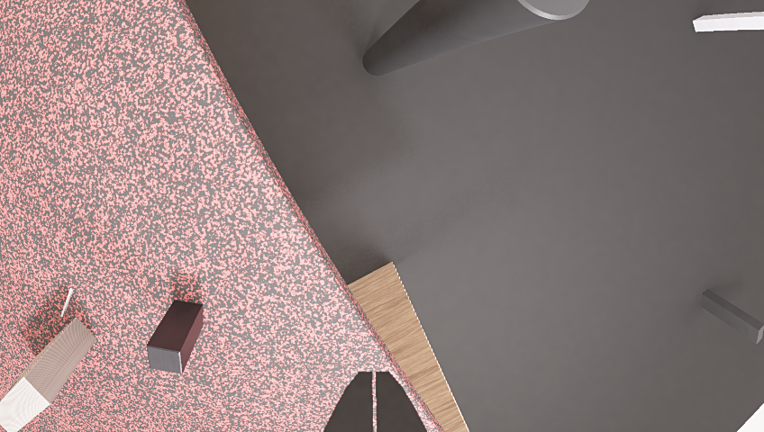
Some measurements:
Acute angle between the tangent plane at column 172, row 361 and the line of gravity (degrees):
90
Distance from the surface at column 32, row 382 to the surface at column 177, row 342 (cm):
13.5
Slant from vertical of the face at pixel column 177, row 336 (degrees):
0
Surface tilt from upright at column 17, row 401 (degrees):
90
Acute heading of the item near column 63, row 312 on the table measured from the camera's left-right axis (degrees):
51
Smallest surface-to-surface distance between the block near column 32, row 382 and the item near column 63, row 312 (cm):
0.8
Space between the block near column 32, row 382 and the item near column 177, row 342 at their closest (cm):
9.6
